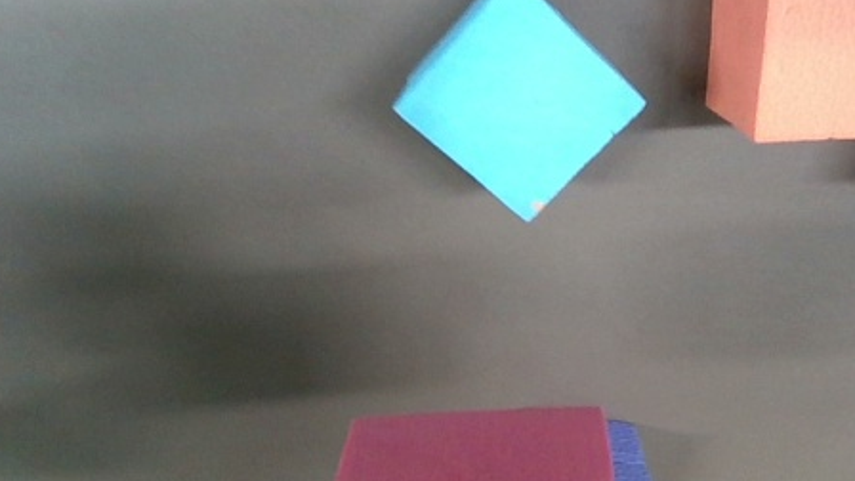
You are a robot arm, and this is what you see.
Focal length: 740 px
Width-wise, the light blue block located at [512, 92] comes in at 6.1 cm.
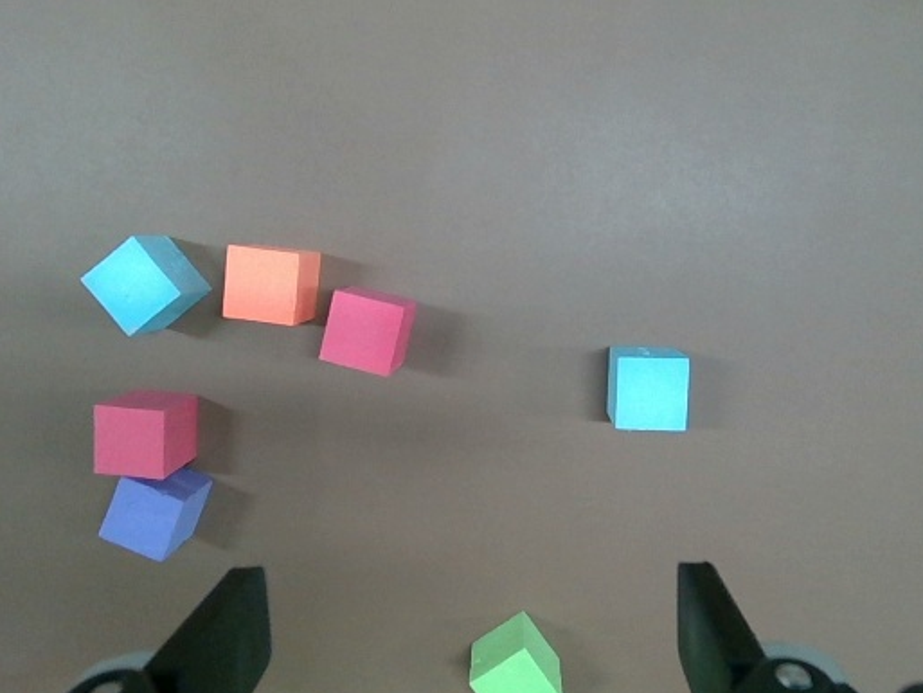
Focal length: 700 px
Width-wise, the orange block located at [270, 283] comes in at 7.3 cm.
